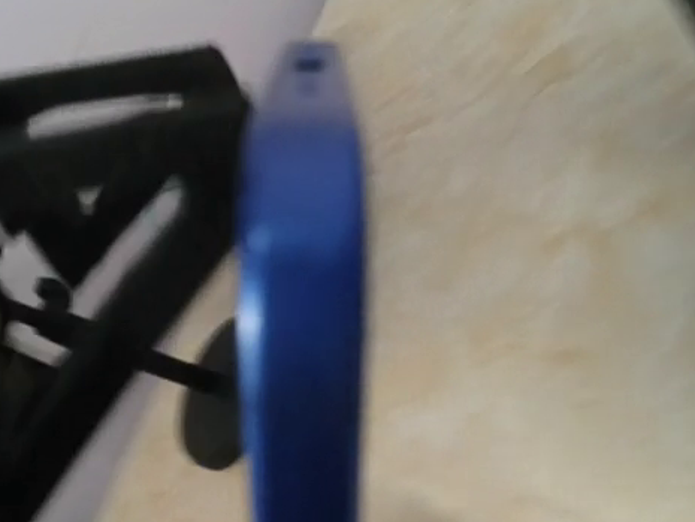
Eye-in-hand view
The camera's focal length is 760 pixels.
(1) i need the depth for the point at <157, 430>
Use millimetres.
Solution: About 608 millimetres.
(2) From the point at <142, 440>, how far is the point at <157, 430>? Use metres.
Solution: About 0.026 metres.
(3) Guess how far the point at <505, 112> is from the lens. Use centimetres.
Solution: About 42.1 centimetres.
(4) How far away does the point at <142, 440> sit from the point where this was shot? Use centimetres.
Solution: About 62.3 centimetres.
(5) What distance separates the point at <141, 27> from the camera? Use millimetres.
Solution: About 657 millimetres.
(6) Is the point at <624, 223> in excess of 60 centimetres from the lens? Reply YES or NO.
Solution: NO.
